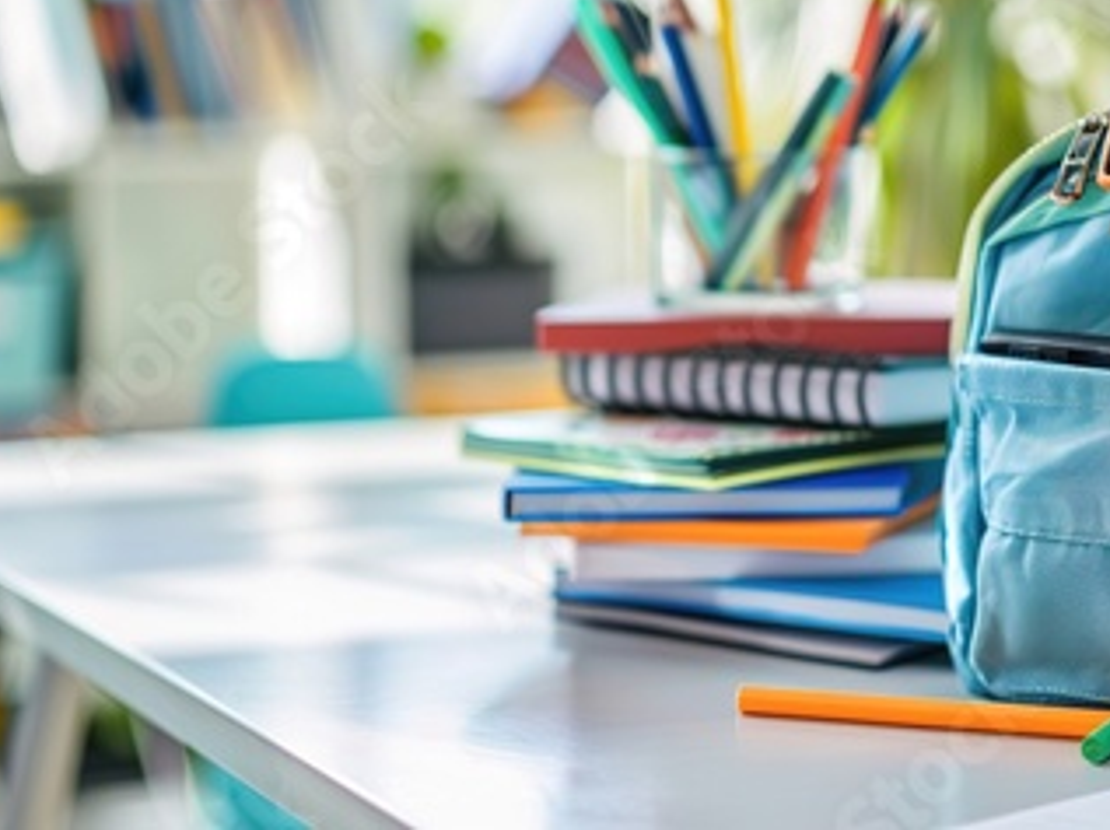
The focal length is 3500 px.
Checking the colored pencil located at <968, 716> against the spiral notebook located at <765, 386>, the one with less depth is the colored pencil.
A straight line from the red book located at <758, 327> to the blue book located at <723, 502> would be 0.1 m long.
